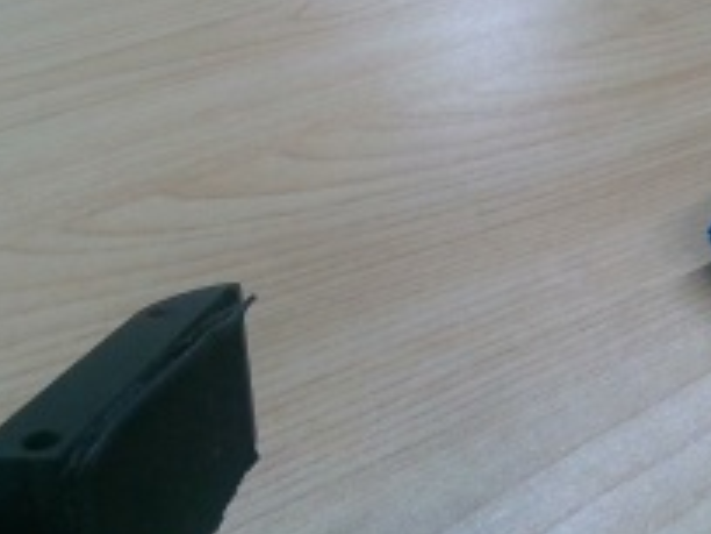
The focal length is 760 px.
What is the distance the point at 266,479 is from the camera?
0.484 feet

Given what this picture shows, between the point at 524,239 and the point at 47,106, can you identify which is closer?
the point at 524,239

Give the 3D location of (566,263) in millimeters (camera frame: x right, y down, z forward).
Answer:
(50, -1, 173)

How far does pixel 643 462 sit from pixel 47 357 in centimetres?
12.3

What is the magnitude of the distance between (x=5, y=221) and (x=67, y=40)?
0.215ft

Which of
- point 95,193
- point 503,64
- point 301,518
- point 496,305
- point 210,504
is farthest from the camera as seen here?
point 503,64

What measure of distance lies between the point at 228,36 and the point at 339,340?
0.353 feet

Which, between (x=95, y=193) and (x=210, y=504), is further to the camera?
(x=95, y=193)

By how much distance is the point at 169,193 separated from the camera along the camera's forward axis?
192 millimetres

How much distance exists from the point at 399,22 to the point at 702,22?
9.6 cm

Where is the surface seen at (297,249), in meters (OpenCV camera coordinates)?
(-0.012, -0.004, 0.180)

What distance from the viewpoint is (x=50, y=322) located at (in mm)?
171

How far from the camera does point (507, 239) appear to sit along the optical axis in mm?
178

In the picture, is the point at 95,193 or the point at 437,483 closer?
the point at 437,483

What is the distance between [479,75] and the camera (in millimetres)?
214

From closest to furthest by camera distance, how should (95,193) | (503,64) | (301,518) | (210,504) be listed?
(210,504), (301,518), (95,193), (503,64)

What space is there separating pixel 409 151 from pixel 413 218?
2.2 centimetres

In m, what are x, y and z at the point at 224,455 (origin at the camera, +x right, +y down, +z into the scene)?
(-0.015, 0.022, 0.091)

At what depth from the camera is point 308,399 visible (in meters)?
0.16

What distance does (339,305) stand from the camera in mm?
170

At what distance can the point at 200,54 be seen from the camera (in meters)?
0.22

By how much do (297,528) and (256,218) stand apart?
75 mm

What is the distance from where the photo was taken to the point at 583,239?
17.7 cm
